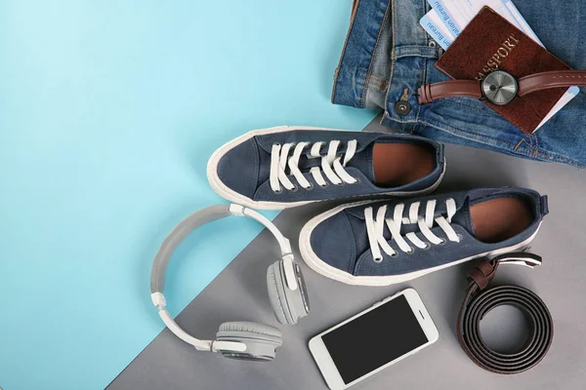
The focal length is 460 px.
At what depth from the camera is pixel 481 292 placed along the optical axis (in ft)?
2.61

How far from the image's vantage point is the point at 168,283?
840mm

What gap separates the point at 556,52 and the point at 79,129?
2.81 feet

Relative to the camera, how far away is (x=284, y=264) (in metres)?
0.71

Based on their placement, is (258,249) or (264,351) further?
(258,249)

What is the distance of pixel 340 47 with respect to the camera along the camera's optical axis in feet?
2.92

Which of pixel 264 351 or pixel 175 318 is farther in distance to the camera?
pixel 175 318

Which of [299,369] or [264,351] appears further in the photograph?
[299,369]

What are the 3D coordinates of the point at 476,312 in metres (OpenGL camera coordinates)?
(0.31, -0.20, -0.78)

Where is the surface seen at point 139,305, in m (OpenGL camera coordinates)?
(-0.28, -0.20, -0.84)

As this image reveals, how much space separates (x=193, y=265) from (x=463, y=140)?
21.1 inches

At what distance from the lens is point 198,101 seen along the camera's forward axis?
0.89 meters

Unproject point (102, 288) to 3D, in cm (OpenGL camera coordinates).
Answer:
(-35, -17, -85)

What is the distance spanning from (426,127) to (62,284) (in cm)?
73

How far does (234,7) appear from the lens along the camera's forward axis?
902 mm

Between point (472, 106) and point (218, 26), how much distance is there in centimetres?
50

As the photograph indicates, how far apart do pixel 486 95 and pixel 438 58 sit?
0.10 meters

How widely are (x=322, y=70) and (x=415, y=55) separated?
0.62 ft

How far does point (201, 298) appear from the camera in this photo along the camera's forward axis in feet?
2.76

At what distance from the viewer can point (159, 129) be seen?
2.90 ft

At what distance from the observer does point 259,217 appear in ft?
2.47
